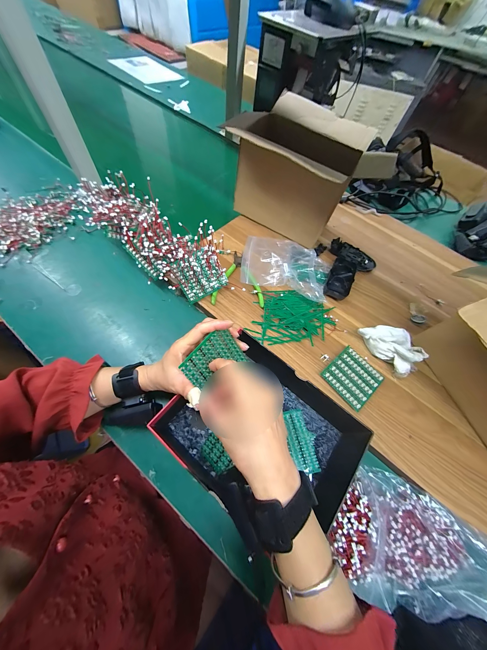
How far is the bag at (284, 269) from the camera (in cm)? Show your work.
Edges: (242, 255), (327, 277)
True span parallel to the image plane: about 18.9 cm
Span in the image = sqrt((327 - 242)^2 + (277 - 255)^2) = 88 px
Focal length: about 220 px
Depth = focal length * true span / span in the image = 220 * 18.9 / 88 = 47.2 cm
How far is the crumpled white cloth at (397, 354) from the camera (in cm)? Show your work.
Edges: (363, 327), (407, 376)
True span parallel to the image plane: about 12.0 cm
Span in the image = sqrt((407 - 363)^2 + (376 - 327)^2) = 66 px
Depth = focal length * true span / span in the image = 220 * 12.0 / 66 = 40.0 cm
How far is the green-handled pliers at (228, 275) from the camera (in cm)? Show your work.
Edges: (220, 251), (263, 308)
True span parallel to the image plane: about 14.9 cm
Span in the image = sqrt((263 - 220)^2 + (308 - 251)^2) = 71 px
Depth = focal length * true span / span in the image = 220 * 14.9 / 71 = 46.2 cm
